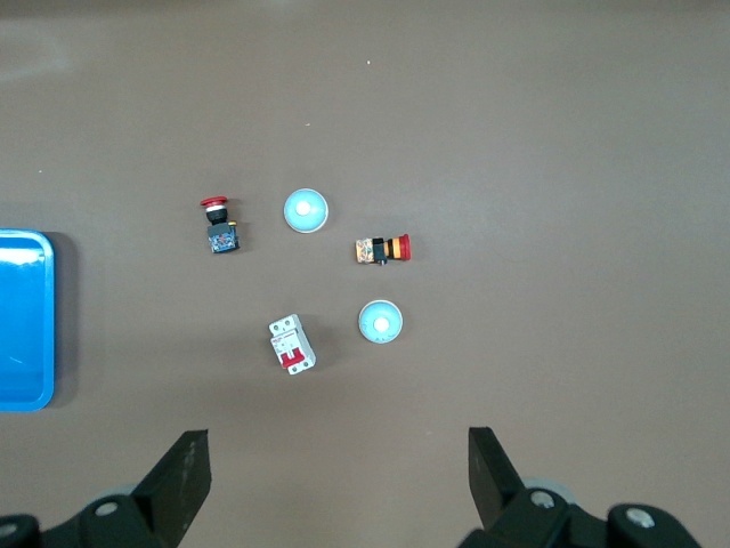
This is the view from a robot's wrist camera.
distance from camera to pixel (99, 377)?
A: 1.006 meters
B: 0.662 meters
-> B
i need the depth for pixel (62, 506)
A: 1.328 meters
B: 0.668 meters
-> B
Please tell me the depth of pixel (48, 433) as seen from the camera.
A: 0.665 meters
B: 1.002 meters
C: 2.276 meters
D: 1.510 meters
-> A
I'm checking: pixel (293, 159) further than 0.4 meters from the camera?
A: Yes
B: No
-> A
